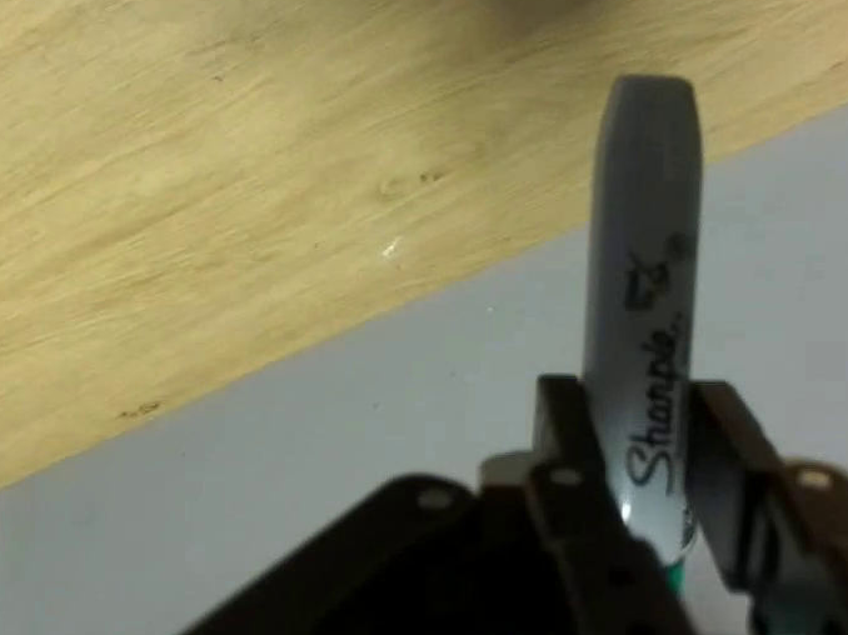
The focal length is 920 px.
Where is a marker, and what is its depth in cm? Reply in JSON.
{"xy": [641, 265], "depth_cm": 15.6}
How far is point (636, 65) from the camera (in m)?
0.424
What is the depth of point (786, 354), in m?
0.755
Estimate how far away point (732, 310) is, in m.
0.786
